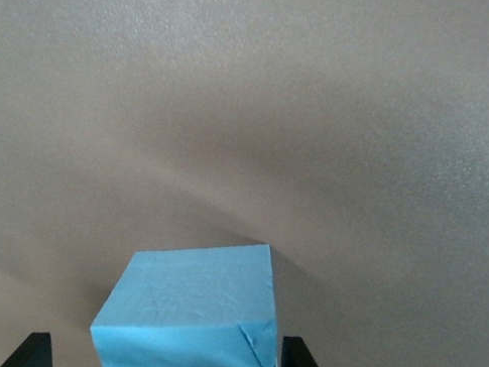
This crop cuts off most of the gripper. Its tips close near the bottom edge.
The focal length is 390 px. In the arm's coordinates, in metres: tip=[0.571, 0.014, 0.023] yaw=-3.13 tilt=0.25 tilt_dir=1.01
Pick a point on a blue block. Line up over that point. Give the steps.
Blue block: pixel (185, 333)
Going straight down, the gripper lands at: (167, 358)
Offset right in the picture ~ 0.013 m
Offset up in the picture ~ 0.035 m
Picture right, in the arm's axes = (cos(yaw), sin(yaw)) = (cos(-3.13), sin(-3.13)) = (-1.000, -0.012)
Picture up, in the arm's axes = (-sin(yaw), cos(yaw)) = (0.012, -1.000)
Move = offset right * picture right + offset up * picture up = 0.013 * (-1.000, -0.012) + 0.035 * (0.012, -1.000) = (-0.013, -0.035) m
New position = tip + move = (0.571, 0.014) + (-0.013, -0.035) = (0.558, -0.021) m
Distance to move = sqrt((-0.013)**2 + (-0.035)**2) = 0.037 m
Lined up before moving (within 0.02 m)? 0.037 >= 0.02, so no
